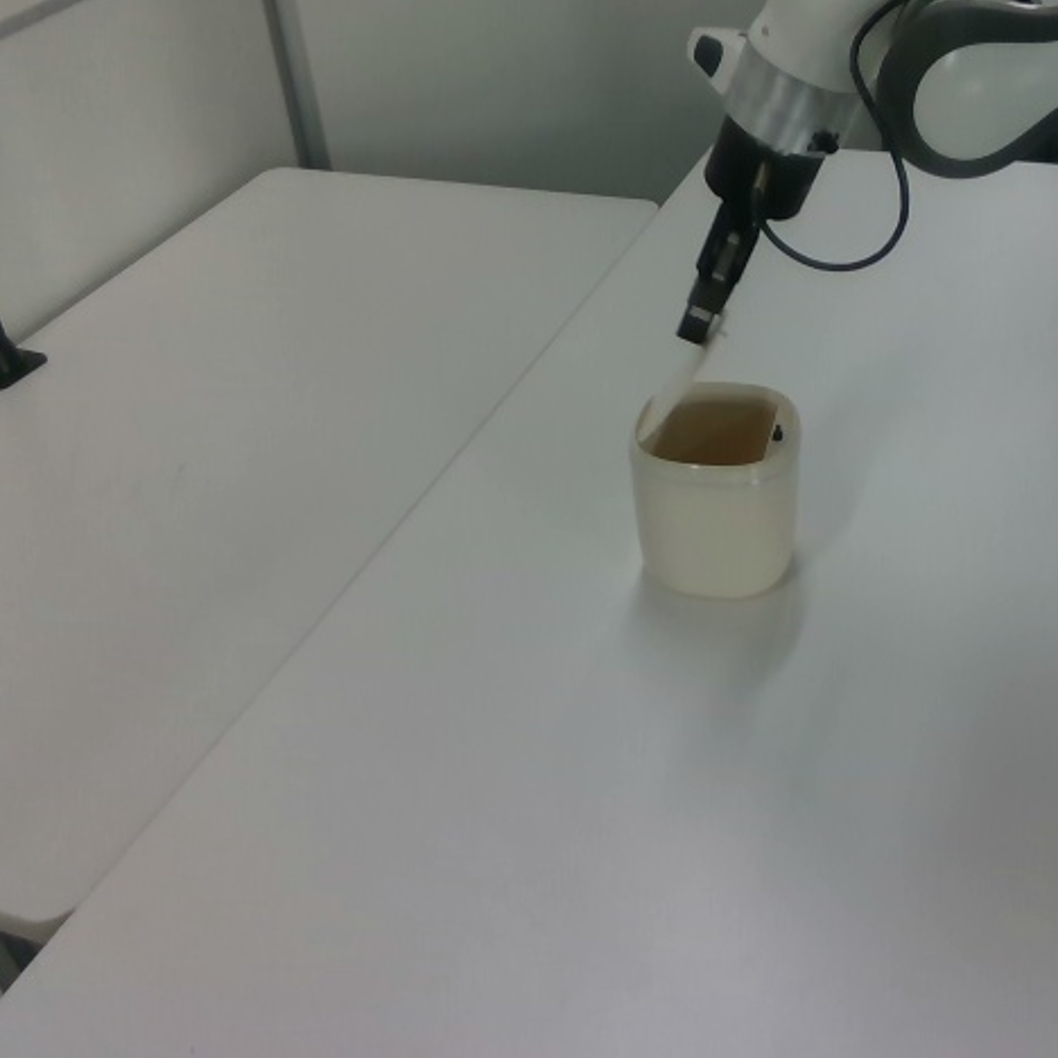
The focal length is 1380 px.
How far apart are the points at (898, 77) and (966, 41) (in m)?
0.043
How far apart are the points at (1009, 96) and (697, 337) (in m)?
0.332
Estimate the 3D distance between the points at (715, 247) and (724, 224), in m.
0.019
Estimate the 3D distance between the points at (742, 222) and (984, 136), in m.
0.206
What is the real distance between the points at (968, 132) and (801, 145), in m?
0.146
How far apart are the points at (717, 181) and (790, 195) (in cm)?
5.1
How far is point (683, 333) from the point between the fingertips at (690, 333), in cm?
1.4
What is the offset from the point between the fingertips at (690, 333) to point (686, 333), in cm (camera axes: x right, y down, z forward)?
-0.4, 0.2, -1.4
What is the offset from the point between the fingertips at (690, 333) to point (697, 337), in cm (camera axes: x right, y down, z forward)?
0.5, 0.5, -1.4
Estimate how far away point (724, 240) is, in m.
0.964
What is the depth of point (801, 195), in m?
0.951
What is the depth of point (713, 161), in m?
0.953
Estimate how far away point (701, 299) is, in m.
1.005
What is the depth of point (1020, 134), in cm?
79.3
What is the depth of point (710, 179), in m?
0.955
